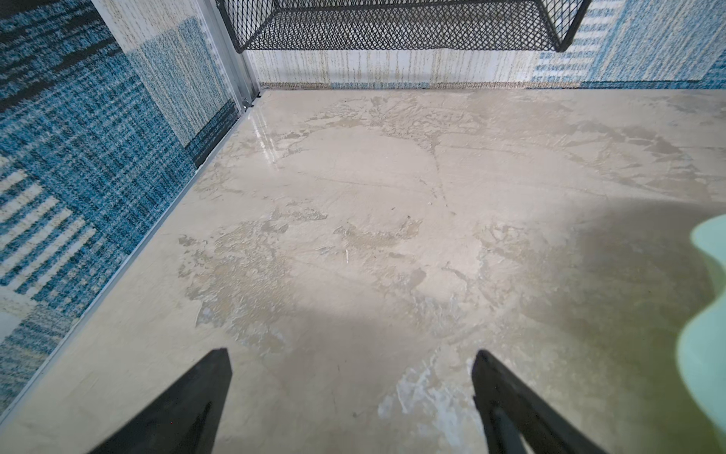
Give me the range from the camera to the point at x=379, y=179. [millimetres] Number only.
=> 257
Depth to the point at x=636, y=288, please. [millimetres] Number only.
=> 168
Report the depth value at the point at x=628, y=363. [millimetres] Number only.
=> 143
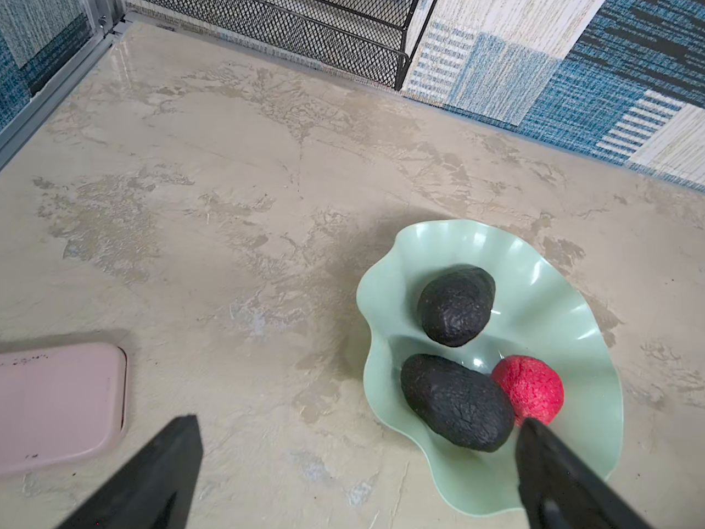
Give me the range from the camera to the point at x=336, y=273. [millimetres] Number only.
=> 370
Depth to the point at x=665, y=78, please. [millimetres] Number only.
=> 509
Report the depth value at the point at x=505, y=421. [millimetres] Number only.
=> 290
